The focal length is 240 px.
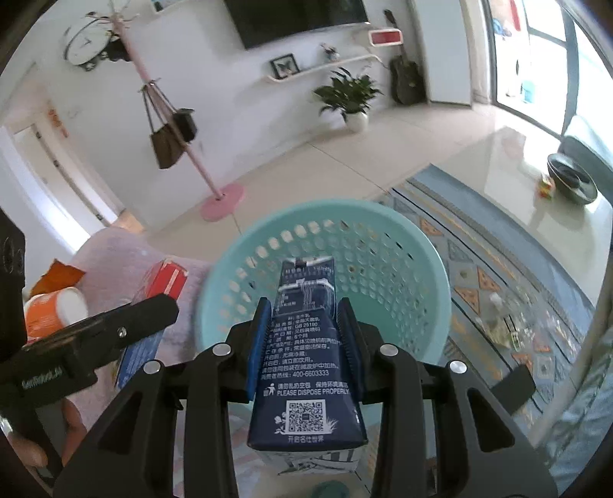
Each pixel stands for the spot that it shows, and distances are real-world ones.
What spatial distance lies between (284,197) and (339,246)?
1.12 metres

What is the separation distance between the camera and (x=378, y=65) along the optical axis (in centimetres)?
150.9

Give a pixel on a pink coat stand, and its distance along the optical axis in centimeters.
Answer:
(222, 199), 156.7 centimeters

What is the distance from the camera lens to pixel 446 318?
160 mm

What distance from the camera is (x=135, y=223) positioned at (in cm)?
197.4

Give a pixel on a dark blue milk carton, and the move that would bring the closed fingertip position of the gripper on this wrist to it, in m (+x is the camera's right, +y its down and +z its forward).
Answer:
(304, 356), offset (-0.002, 0.004, -0.047)

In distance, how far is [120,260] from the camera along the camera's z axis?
8.71 inches

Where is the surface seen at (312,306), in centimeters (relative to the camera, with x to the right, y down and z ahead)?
(0.3, 2.7, 10.8)

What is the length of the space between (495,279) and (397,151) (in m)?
1.24

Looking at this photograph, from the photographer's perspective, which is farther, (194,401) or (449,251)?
(449,251)

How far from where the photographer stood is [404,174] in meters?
1.23

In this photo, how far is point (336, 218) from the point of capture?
29.6cm

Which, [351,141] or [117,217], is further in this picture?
[117,217]

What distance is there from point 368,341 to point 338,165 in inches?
58.46

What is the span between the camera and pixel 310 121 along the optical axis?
1671 mm

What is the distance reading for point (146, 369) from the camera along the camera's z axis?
0.06 m

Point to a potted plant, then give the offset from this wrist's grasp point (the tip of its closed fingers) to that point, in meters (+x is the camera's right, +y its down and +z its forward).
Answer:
(353,100), offset (0.336, -1.097, 1.284)

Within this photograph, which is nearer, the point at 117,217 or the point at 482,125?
the point at 482,125

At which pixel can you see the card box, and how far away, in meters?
(165,279), 0.122 meters

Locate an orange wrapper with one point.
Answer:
(57,274)

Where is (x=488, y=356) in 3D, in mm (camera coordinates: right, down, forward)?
(333, 196, 298)

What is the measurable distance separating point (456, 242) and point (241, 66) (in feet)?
5.26

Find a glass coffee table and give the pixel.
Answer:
[536, 207]
